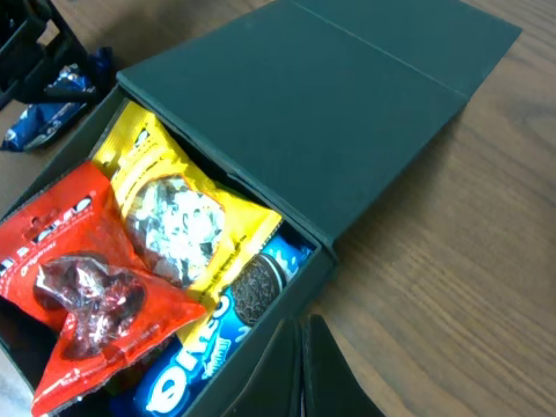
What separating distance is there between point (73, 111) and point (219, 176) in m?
0.188

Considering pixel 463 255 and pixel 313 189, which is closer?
pixel 313 189

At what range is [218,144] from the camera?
0.245 m

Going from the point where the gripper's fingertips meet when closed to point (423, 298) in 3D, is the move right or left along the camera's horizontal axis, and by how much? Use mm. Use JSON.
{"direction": "right", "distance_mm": 100}

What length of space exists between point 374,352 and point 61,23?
0.389m

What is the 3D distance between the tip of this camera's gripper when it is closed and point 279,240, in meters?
0.159

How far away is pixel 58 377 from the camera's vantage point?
23.1cm

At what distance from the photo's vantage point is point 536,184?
265mm

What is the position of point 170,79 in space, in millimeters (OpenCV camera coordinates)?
(-78, -95, 279)

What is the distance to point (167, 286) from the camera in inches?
9.93

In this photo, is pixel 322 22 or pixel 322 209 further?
pixel 322 22

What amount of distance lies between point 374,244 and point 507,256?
0.306 feet

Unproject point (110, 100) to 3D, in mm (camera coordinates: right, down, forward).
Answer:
(-123, -80, 282)

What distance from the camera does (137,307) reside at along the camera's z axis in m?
0.241

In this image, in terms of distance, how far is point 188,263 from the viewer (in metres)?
0.258

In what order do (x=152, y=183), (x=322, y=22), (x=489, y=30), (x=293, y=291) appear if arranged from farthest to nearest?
(x=322, y=22) > (x=489, y=30) > (x=152, y=183) > (x=293, y=291)

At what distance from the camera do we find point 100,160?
29.8cm

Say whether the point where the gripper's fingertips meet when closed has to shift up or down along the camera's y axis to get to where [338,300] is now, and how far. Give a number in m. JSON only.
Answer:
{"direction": "down", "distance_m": 0.035}

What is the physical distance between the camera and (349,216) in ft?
0.722

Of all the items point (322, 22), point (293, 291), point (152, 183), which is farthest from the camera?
point (322, 22)

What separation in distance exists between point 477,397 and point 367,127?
19.7cm

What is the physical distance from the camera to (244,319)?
25.0 cm

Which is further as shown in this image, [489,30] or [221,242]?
[489,30]

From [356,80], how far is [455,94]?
81mm

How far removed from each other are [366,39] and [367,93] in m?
0.070

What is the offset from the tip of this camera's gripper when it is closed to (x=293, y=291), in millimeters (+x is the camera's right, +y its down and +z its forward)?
(5, 14, 126)

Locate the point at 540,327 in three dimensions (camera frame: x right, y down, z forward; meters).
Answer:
(0.177, 0.080, 0.243)
